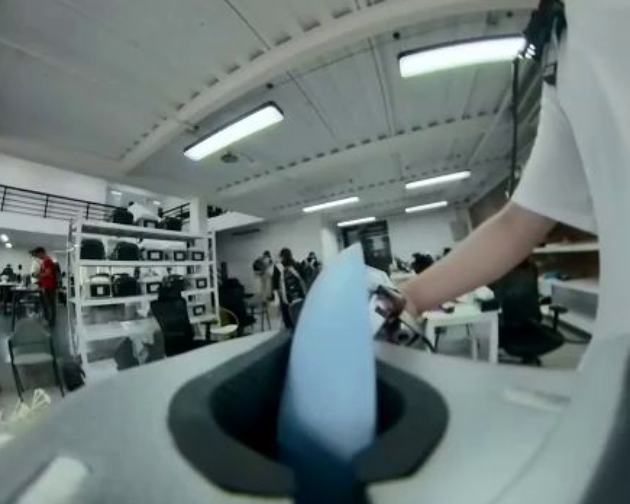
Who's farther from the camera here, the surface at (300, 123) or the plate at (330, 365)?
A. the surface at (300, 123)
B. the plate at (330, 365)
A
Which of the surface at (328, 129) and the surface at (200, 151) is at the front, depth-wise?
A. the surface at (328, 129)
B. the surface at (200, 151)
B
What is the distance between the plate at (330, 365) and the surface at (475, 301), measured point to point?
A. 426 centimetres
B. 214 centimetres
B
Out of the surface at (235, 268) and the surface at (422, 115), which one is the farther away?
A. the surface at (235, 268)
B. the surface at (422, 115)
A
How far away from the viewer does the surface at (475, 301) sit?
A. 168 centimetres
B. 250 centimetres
A
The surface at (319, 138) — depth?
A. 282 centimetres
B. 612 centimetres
A
